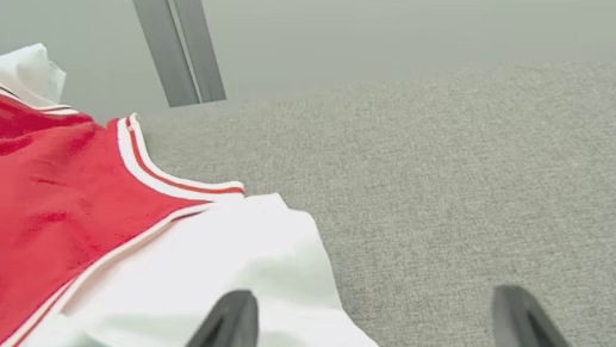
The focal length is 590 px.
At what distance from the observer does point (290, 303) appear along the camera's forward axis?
0.667 ft

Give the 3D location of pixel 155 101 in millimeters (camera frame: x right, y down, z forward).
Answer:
(-194, -88, 787)

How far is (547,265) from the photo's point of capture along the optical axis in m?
0.24

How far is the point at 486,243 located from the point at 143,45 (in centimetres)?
59.9

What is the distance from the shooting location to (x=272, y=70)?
76.8 cm

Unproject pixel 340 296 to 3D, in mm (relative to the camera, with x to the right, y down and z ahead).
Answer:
(13, 51, 238)

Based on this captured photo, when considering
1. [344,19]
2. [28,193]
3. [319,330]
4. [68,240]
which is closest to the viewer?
[319,330]

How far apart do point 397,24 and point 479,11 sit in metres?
0.10

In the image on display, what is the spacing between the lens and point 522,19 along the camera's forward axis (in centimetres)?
73.1

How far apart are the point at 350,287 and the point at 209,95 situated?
0.58 metres

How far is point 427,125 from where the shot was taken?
1.184 feet

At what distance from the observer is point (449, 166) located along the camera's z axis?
0.31 m

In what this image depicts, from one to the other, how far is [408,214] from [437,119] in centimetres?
10.5

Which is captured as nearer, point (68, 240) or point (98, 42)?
point (68, 240)

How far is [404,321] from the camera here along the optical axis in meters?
0.22

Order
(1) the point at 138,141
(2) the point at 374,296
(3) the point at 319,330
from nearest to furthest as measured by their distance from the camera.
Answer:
(3) the point at 319,330
(2) the point at 374,296
(1) the point at 138,141

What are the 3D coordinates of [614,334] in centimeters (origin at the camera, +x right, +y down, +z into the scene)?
(11.2, 5.8, 20.1)

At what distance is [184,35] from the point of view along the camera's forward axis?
2.461 feet

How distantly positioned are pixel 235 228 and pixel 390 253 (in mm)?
75

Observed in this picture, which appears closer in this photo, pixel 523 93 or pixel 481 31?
pixel 523 93

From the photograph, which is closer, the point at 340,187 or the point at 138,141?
the point at 340,187

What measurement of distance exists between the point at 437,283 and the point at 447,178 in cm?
8.1

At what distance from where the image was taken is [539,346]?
0.09 m
